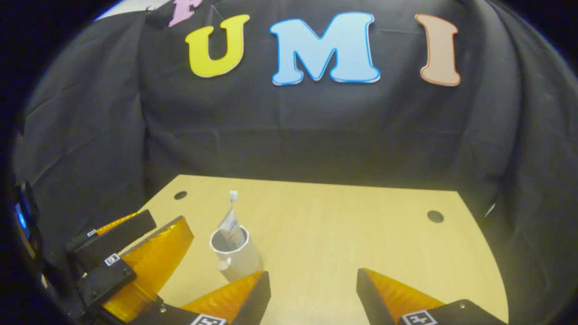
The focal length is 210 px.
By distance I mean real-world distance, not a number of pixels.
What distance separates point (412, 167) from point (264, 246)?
55.9 cm

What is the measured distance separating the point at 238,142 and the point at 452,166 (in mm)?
815

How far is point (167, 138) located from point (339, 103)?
0.767 m

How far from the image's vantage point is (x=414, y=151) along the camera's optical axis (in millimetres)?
578

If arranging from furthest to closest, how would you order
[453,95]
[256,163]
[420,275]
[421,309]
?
[256,163]
[453,95]
[420,275]
[421,309]

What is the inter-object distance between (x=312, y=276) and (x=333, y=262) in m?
0.060

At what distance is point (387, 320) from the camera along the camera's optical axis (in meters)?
0.057

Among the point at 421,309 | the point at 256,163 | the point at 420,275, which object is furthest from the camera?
the point at 256,163

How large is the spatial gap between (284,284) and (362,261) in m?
0.173

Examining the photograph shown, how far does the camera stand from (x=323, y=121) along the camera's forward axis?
648 millimetres

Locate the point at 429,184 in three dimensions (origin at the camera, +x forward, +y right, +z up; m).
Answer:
(0.602, 0.509, -0.078)

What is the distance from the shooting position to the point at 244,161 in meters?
0.811

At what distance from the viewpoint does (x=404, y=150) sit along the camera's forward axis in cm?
59.0

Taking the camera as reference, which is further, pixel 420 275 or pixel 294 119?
pixel 294 119

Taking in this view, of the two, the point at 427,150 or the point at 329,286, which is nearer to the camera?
the point at 329,286

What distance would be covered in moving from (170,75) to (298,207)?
853 millimetres

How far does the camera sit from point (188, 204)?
613 mm

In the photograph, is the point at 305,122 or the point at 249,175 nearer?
the point at 305,122

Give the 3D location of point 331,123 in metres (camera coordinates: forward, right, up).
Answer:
(0.640, 0.135, 0.149)

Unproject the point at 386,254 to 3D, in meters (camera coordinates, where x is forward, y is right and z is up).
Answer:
(0.359, 0.213, -0.225)

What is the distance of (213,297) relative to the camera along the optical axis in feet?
0.294

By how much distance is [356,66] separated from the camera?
53.6 centimetres

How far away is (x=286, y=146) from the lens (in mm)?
728
